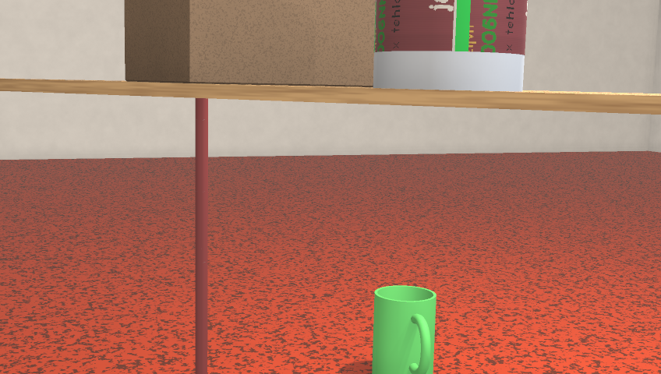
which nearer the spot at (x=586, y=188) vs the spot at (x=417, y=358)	The spot at (x=417, y=358).
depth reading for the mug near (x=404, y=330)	0.81 metres.
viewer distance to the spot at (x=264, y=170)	2.81 metres.
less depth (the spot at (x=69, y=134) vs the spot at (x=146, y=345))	The spot at (x=146, y=345).
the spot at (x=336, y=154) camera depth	3.47 metres.
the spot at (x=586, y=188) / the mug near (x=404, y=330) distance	1.85 metres.
